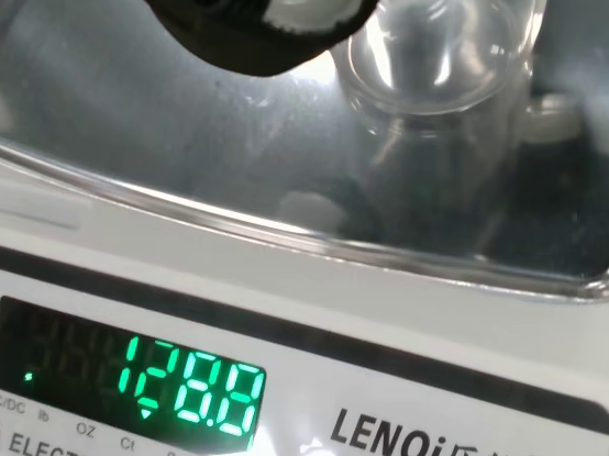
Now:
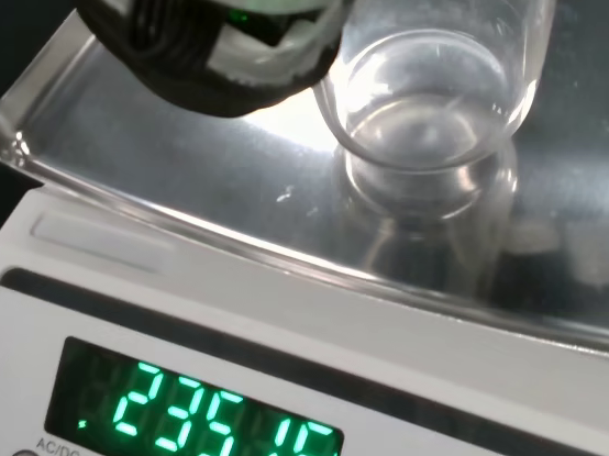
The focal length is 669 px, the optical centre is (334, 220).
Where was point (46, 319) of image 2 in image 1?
out of view
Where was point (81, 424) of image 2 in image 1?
[28, 377]
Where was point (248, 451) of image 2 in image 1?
[185, 391]
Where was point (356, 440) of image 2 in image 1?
[281, 376]
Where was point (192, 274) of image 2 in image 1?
[118, 229]
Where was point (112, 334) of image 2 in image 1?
[45, 292]
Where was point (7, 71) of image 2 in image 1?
out of view
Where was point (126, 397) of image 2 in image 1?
[66, 350]
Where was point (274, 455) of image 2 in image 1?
[208, 394]
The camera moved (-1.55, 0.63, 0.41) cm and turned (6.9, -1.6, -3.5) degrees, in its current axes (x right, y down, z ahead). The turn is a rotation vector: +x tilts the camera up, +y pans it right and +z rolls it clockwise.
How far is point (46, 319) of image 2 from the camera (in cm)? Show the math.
Same point in image 1: out of view, so can't triangulate
Depth by eye ≈ 17.6 cm
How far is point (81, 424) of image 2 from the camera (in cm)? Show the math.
Same point in image 1: (28, 377)
Lens distortion: small
With the camera's turn undone = (28, 377) rotated by (-6.9, 1.6, 3.5) degrees = (29, 443)
Shift in x = 29 - 81 = -52 px
Pixels from centre = 29 - 334 = -305 px
Depth = (focal length × move right - pixels from centre × move ahead) / shift = (669 × (-1.55) - (-305) × 0.41) / (-52) = (-1036.95 - (-125.05)) / (-52) = -911.9 / (-52) = 17.5 cm
